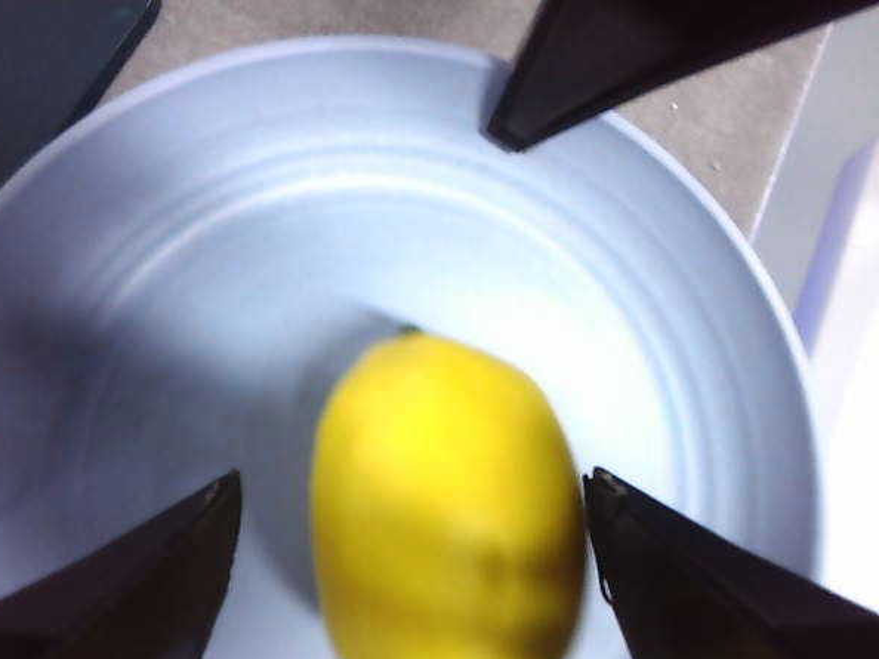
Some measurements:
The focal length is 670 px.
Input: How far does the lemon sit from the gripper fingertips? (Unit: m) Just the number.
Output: 0.009
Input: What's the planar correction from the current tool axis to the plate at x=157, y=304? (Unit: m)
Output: left 0.073 / up 0.019
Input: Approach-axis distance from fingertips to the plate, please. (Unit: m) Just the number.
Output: 0.069
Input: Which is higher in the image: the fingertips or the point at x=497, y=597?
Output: the fingertips
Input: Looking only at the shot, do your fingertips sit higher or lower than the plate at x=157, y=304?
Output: lower
